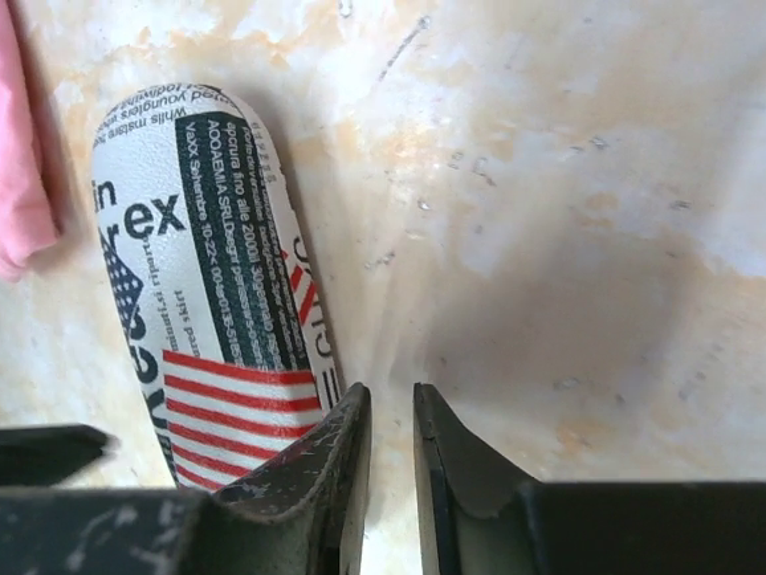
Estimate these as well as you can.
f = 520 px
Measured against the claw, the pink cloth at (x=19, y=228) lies left.
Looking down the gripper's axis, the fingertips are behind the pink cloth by 3.5 inches.
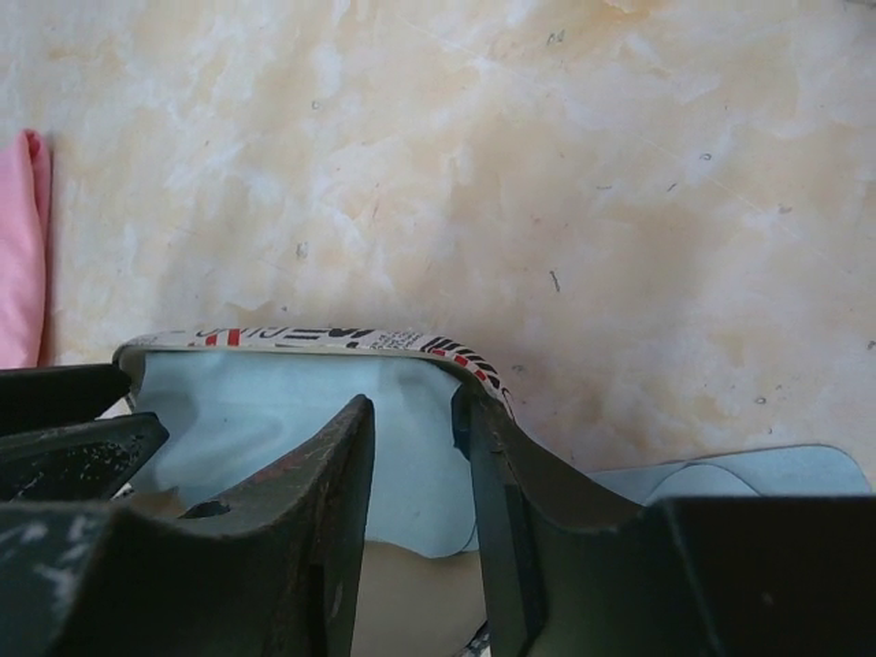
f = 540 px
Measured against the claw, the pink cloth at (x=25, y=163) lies left.
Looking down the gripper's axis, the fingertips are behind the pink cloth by 7.0 inches.
